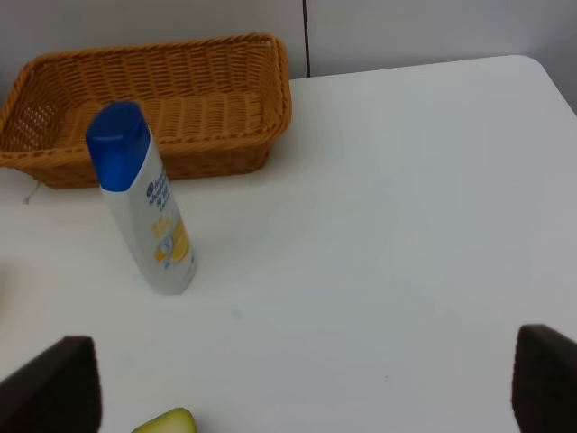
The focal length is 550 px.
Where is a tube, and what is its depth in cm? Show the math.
Pixel: (145, 203)
Edges: (111, 210), (169, 190)
Size in the image = √((169 - 111)² + (210 - 190)²) = 61 px
True size ≈ 4.6 cm
Depth = focal length · true size / size in the image = 550 · 4.6 / 61 = 41.5 cm
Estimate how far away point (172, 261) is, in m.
0.446
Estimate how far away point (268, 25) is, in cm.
67.6
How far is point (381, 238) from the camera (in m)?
0.503
